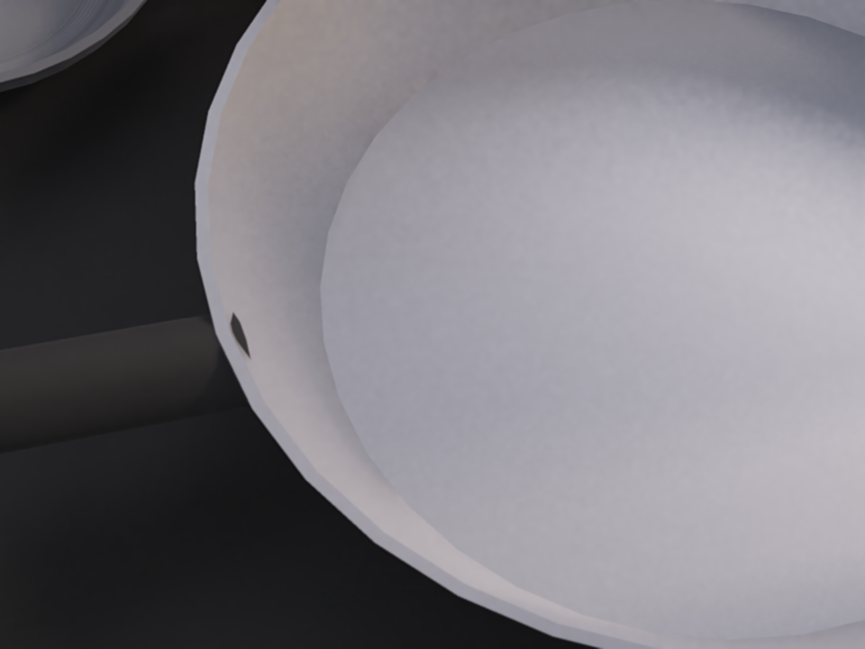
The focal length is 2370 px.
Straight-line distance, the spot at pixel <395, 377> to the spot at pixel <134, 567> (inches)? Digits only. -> 3.0
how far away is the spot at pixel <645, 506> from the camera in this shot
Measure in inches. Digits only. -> 21.2
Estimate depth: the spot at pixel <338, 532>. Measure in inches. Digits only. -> 21.2
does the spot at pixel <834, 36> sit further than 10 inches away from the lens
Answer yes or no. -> yes
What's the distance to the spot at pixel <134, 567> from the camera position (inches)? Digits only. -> 21.0
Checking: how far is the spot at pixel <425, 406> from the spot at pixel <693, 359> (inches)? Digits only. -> 2.5
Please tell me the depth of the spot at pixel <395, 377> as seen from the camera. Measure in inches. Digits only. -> 22.0
